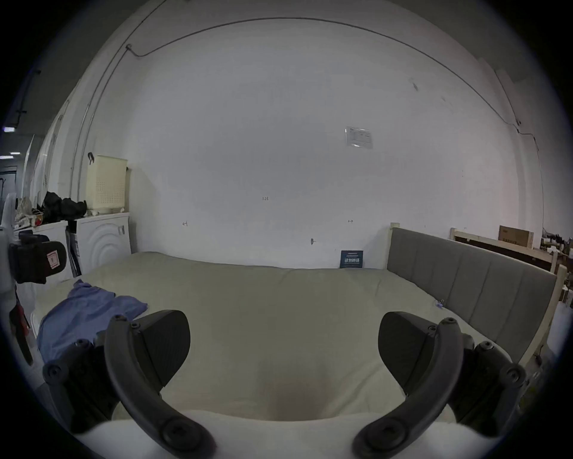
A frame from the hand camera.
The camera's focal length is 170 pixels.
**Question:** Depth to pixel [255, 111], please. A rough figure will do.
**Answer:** Somewhere near 106 cm.

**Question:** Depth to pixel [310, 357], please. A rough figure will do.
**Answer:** Somewhere near 38 cm.

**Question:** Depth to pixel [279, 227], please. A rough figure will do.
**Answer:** Somewhere near 117 cm.

